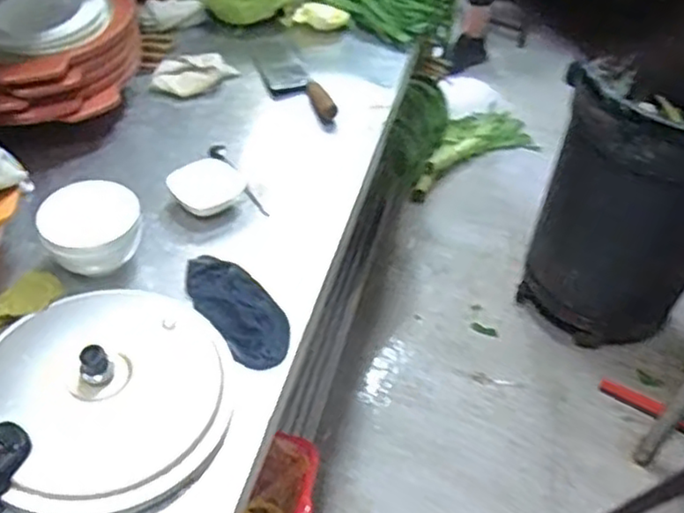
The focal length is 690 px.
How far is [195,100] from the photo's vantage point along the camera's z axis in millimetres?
1191

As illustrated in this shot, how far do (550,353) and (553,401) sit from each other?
163 millimetres

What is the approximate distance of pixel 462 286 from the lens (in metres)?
2.08

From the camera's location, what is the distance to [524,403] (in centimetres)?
177.1

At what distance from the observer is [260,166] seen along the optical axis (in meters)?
1.12

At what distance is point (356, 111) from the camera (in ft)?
4.09

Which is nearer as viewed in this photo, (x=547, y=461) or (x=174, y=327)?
(x=174, y=327)

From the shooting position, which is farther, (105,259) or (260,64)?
(260,64)

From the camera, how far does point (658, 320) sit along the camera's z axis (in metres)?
1.89

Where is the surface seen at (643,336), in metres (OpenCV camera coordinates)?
(0.809, 0.215, 1.904)

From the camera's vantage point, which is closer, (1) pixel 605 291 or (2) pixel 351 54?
(2) pixel 351 54

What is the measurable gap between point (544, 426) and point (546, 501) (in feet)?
0.63

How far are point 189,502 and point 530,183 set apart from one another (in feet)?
6.55

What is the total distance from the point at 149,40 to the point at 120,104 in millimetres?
268

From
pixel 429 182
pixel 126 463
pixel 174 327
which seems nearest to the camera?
pixel 126 463

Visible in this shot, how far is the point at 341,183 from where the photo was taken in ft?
3.86

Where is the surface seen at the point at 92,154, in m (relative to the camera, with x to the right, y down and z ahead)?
(-0.398, -0.163, 1.079)

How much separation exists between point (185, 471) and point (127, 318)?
7.28 inches

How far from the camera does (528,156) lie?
99.23 inches

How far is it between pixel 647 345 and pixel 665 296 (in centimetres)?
15.4

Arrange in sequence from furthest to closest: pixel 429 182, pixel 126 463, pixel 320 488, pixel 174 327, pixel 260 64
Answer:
pixel 429 182, pixel 320 488, pixel 260 64, pixel 174 327, pixel 126 463

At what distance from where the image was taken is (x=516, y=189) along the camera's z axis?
2.41 metres

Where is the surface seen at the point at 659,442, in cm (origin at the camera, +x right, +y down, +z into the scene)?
(74.0, 43.3, 165.2)
